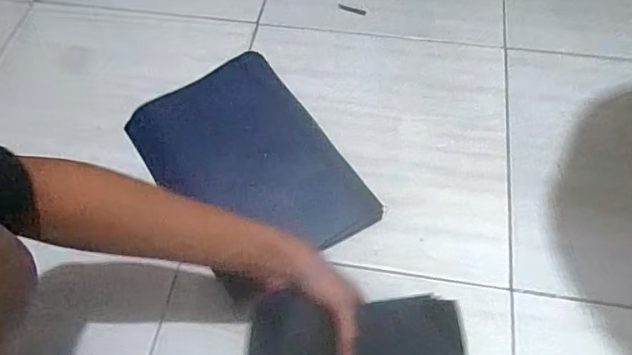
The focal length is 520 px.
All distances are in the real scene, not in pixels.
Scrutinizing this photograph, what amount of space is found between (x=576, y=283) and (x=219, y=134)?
0.497m

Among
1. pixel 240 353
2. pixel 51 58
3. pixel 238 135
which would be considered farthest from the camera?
pixel 51 58

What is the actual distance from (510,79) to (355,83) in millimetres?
236

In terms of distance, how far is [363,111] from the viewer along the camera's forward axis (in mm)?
764

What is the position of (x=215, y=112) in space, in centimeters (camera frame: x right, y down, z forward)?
(-14.4, -9.2, 74.4)

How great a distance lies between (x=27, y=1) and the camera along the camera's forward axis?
892mm

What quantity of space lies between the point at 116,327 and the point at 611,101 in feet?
2.458

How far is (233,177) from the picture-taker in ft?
2.317

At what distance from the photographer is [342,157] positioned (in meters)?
0.709

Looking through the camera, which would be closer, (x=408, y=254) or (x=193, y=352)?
(x=193, y=352)

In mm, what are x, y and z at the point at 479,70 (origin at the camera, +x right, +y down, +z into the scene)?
(250, -164, 798)

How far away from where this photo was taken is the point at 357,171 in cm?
69.7

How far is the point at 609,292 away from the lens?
612 mm

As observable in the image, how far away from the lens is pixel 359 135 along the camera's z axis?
740mm

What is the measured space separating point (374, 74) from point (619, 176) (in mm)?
371

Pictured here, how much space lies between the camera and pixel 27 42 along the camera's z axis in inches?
35.75

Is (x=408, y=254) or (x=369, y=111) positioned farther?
(x=369, y=111)

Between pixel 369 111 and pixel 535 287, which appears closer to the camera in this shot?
pixel 535 287

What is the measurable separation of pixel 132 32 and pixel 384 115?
18.84 inches

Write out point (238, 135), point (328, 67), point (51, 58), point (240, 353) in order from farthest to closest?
point (51, 58)
point (328, 67)
point (238, 135)
point (240, 353)

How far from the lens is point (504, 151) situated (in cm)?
71.7

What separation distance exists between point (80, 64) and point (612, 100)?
88.9 centimetres

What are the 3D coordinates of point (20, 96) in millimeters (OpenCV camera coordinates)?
(-537, -148, 946)
